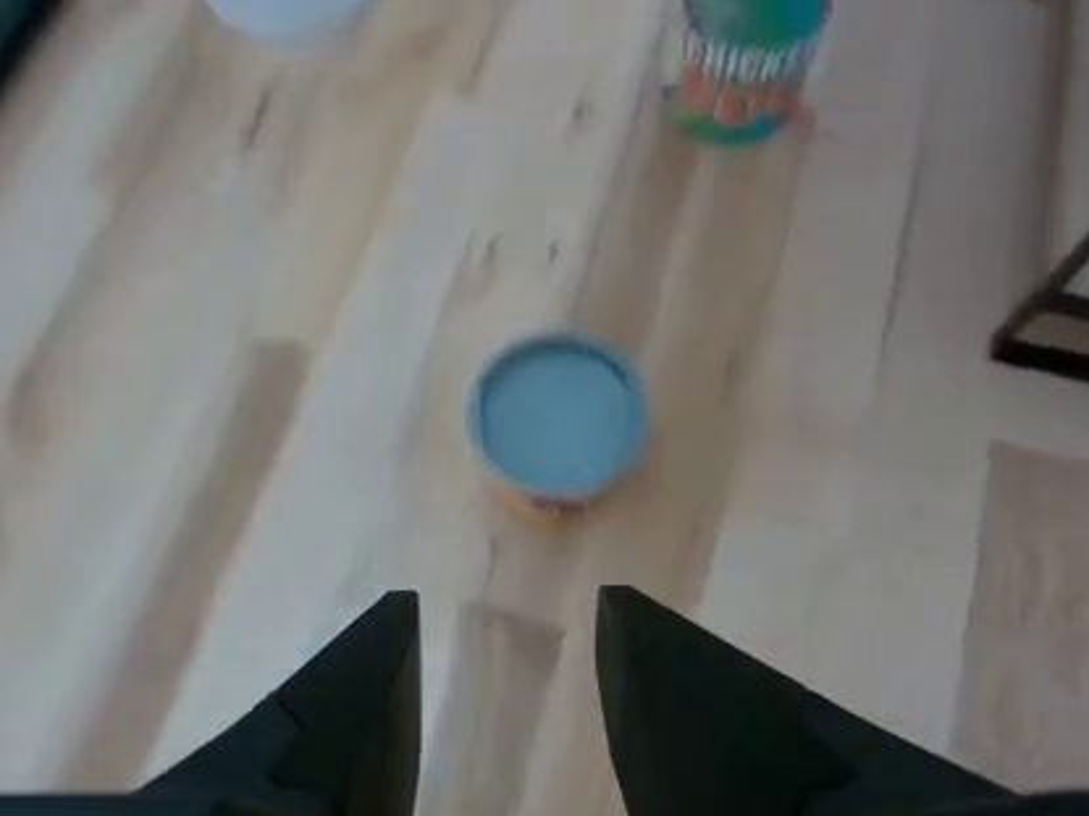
A gripper closing on the blue-topped can at x=560, y=415 needs an opening of about 6.4 centimeters.
The blue-topped can at x=560, y=415 lies at roughly 31.0 centimeters from the camera.
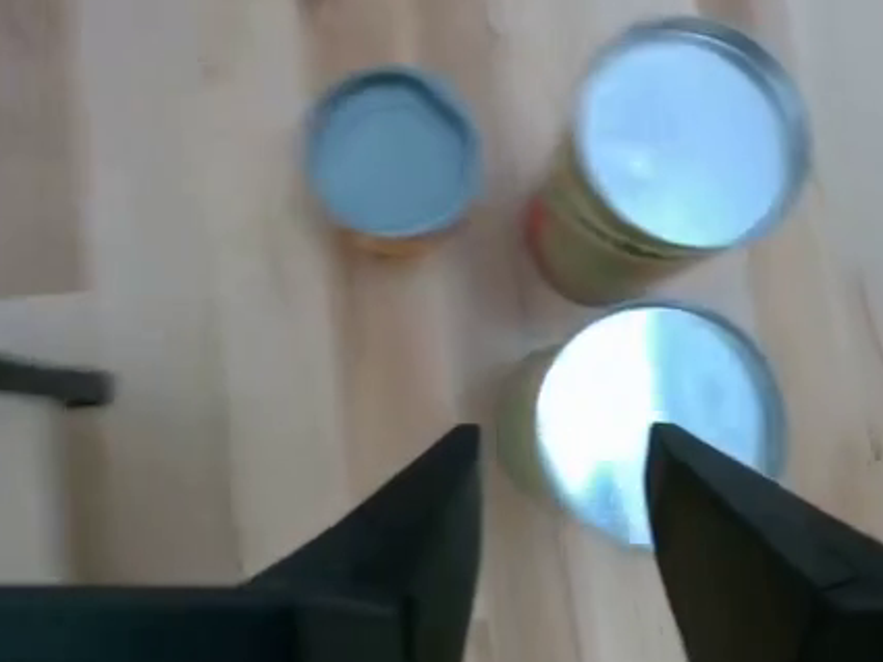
A gripper closing on the short blue-topped can at x=389, y=154 needs an opening of about 6.3 centimeters.
The short blue-topped can at x=389, y=154 lies at roughly 24.7 centimeters from the camera.
